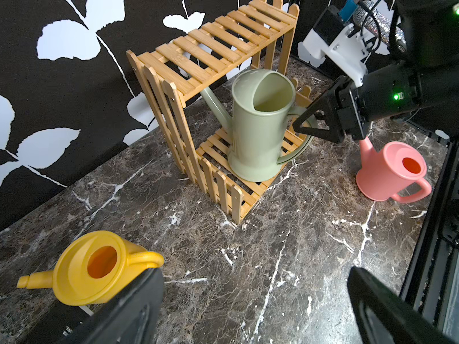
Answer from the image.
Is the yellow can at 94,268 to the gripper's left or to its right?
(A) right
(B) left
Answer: B
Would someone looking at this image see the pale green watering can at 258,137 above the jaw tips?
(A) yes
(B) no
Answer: A
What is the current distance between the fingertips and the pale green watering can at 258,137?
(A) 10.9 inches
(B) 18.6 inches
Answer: A
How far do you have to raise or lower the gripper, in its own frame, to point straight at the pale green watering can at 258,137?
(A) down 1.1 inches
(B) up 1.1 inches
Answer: A
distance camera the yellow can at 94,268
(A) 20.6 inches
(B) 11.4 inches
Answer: B
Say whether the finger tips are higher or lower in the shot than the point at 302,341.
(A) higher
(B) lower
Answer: A
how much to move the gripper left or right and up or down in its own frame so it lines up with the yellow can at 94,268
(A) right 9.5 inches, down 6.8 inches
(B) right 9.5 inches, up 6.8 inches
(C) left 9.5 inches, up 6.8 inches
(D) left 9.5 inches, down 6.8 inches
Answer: D
